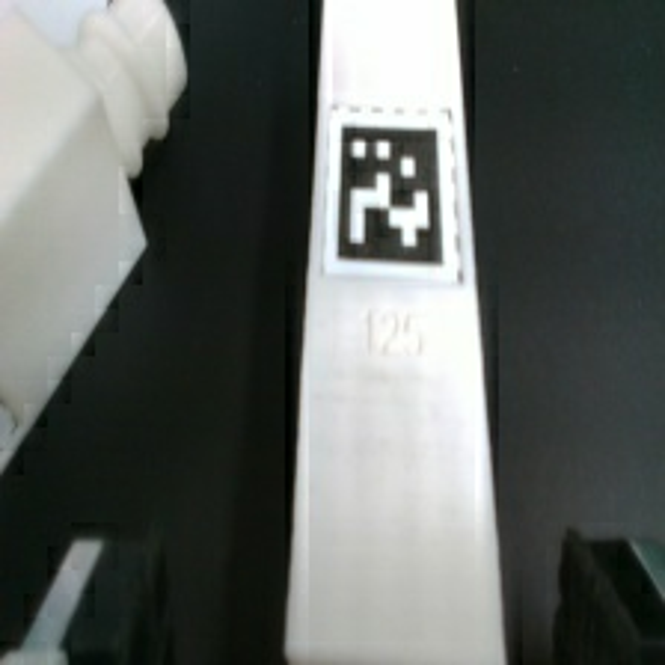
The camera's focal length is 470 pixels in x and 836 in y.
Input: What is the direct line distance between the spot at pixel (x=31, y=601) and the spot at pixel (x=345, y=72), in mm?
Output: roughly 91mm
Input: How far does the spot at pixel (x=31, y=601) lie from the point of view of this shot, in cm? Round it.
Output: roughly 10cm
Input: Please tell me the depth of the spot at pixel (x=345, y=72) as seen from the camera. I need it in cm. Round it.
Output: roughly 10cm
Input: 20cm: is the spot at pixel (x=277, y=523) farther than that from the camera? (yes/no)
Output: no
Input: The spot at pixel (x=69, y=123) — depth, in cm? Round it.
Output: roughly 10cm
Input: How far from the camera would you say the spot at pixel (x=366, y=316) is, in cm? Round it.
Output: roughly 8cm
